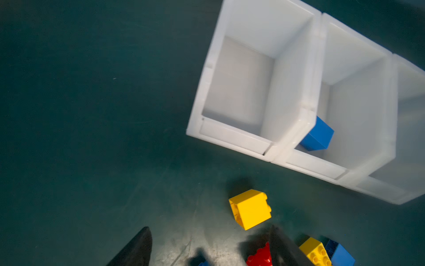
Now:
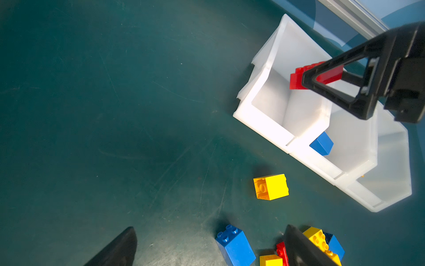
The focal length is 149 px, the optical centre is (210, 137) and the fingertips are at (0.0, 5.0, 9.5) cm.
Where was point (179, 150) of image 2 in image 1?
[128, 189]
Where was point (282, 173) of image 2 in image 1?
[262, 189]
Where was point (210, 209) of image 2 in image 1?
[180, 246]
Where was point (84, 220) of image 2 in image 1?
out of view
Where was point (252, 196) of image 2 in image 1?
[230, 219]
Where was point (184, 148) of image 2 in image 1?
[134, 186]
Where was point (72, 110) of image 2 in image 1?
out of view
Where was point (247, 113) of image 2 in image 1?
[202, 128]
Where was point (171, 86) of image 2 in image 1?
[106, 113]
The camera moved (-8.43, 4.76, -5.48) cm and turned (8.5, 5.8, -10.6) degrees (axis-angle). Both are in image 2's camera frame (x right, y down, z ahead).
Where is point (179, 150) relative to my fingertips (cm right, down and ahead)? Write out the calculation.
In image 1: (128, 189)
Lens distortion: small
Corrected for the turn = (128, 189) rotated by (-8.5, -5.8, 10.6) degrees = (90, 200)
Shift in x = 90 − 179 = -89 px
Pixels from centre = 90 − 210 = -120 px
Depth = (focal length × move right − pixels from centre × move ahead) ÷ shift = (149 × (-8.43) − (-120) × (-5.48)) ÷ (-89) = (-1256.07 − 657.6) ÷ (-89) = -1913.67 ÷ (-89) = 21.5 cm
Right of the camera ≈ -4.5 cm
Down from the camera ≈ 1.7 cm
From the fingertips = (right, down, depth) − fingertips = (-4.5, 1.7, 21.5) − (0.0, 5.0, 9.5) = (-4.5, -3.3, 12.0) cm
If I closed now, would that point be between the fingertips? no
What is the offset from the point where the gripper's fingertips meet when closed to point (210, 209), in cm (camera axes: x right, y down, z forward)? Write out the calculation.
In image 1: (180, 246)
Lens distortion: small
Corrected for the turn = (180, 246) rotated by (-8.5, -5.8, 10.6) degrees = (133, 279)
Shift in x = 133 − 210 = -77 px
Pixels from centre = 133 − 210 = -77 px
Depth = (focal length × move right − pixels from centre × move ahead) ÷ shift = (149 × (-8.43) − (-77) × (-5.48)) ÷ (-77) = (-1256.07 − 421.96) ÷ (-77) = -1678.03 ÷ (-77) = 21.8 cm
Right of the camera ≈ -0.1 cm
Down from the camera ≈ 9.8 cm
From the fingertips = (right, down, depth) − fingertips = (-0.1, 9.8, 21.8) − (0.0, 5.0, 9.5) = (-0.1, 4.8, 12.3) cm
If I closed now, would that point be between the fingertips? no
